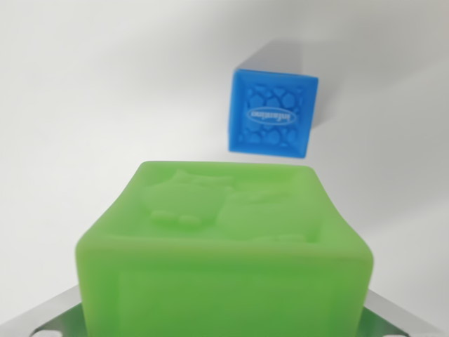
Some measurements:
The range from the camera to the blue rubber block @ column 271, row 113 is 23.2 centimetres.
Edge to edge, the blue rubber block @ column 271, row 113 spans 5.4 centimetres.
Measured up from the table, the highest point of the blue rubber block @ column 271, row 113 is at 4.9 centimetres.
